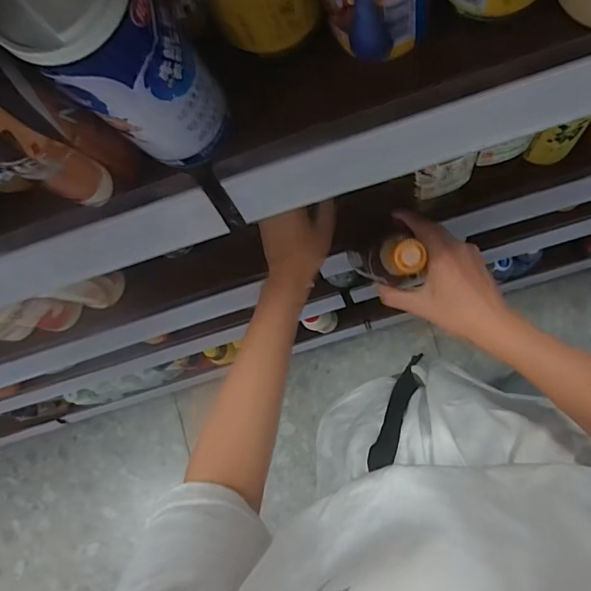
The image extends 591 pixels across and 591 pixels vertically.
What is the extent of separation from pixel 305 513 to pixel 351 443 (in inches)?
4.62

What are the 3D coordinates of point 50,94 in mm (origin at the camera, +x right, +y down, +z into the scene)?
(-118, -97, 258)

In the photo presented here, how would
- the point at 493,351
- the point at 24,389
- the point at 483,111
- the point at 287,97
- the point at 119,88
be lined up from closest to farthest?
1. the point at 119,88
2. the point at 483,111
3. the point at 287,97
4. the point at 493,351
5. the point at 24,389

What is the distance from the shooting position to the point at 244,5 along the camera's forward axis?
10.40 inches

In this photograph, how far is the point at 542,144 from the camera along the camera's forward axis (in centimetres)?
49.0

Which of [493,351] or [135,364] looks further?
[135,364]

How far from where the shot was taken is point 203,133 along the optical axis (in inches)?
11.70

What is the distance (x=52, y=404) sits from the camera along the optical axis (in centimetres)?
134.8

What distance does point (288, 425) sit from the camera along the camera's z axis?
4.693 feet

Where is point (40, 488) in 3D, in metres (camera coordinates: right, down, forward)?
(-0.890, 0.691, 1.716)

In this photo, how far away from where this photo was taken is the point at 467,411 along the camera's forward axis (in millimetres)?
417

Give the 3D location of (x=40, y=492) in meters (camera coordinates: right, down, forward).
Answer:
(-0.891, 0.708, 1.717)

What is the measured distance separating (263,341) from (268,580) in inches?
8.22

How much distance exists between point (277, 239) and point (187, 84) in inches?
7.40

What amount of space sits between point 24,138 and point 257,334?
231mm

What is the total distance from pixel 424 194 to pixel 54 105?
1.134 ft

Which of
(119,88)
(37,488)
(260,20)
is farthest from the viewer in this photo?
(37,488)

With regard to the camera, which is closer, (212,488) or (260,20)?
(260,20)

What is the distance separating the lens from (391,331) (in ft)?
4.57

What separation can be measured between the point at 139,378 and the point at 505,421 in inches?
40.33

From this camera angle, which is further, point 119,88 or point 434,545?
point 119,88

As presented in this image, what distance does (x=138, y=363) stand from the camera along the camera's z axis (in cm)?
118.0

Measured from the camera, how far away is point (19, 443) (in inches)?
70.51
